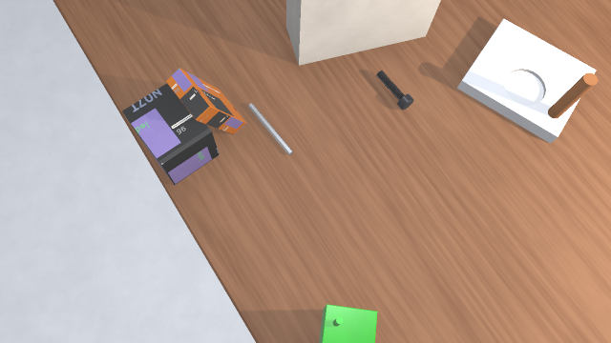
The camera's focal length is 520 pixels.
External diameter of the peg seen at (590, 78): 0.5 in
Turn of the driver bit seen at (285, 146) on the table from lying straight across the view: 52°
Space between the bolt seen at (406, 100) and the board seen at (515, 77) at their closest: 2.0 in
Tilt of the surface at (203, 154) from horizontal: 90°
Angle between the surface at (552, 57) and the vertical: 90°
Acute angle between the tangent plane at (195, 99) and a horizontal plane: 23°
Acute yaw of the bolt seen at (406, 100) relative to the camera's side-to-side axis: 53°
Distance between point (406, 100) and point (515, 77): 4.5 in
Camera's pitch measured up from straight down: 20°
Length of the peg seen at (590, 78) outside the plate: 2.5 in
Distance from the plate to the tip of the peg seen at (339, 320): 1.1 in
